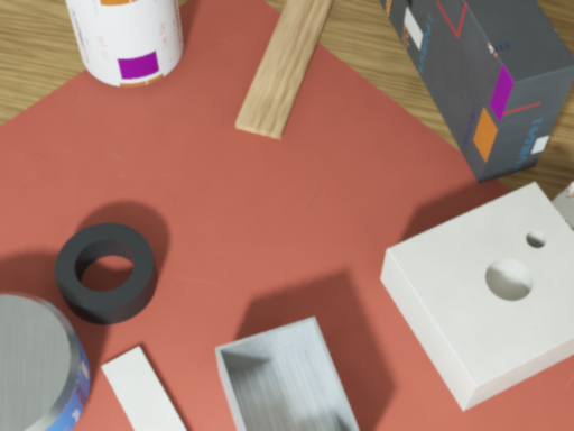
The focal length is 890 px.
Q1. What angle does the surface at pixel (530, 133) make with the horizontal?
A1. 90 degrees.

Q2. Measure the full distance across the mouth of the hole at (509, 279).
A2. 1.0 inches.

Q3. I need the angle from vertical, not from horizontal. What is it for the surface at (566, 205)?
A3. 90 degrees.

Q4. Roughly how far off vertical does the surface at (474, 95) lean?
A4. 0 degrees.

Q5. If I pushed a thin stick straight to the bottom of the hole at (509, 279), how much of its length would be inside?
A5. 0.5 inches.

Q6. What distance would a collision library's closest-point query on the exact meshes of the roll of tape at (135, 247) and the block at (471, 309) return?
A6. 4.9 inches.

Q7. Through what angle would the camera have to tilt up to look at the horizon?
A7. 59 degrees.

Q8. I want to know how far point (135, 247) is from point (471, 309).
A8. 7.2 inches.

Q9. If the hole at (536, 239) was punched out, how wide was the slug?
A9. 0.4 inches.

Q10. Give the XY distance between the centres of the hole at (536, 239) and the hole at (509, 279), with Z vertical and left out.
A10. 1.2 inches.

